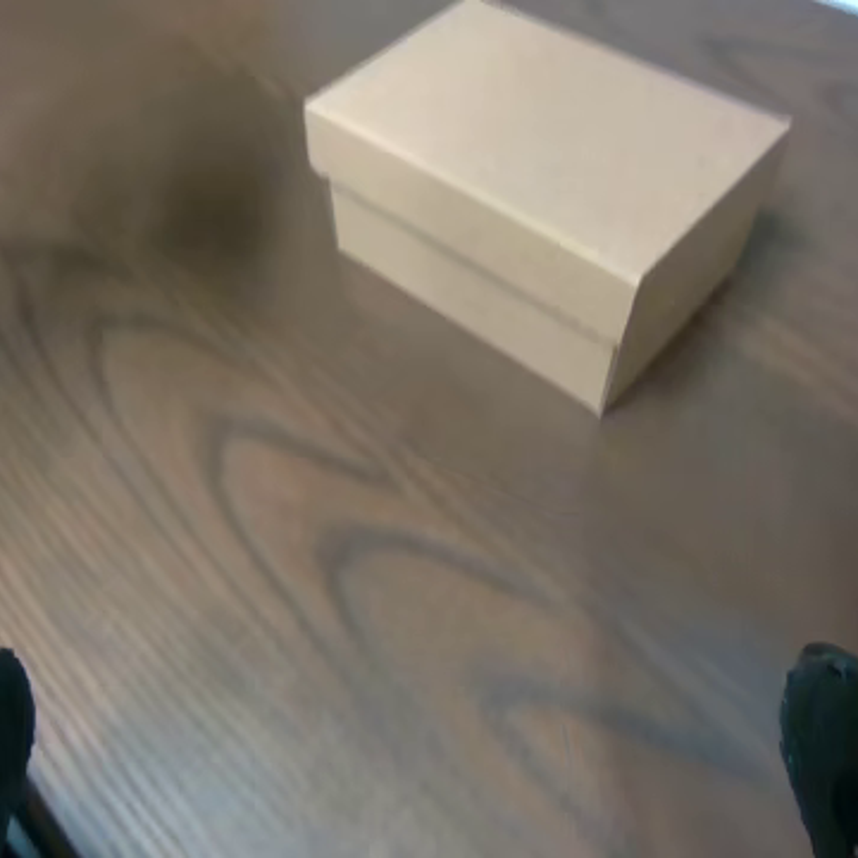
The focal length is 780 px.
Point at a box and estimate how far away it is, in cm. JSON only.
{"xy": [546, 175], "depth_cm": 34.7}
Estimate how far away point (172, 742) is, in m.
0.325
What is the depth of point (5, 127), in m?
0.573
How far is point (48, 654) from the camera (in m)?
0.349
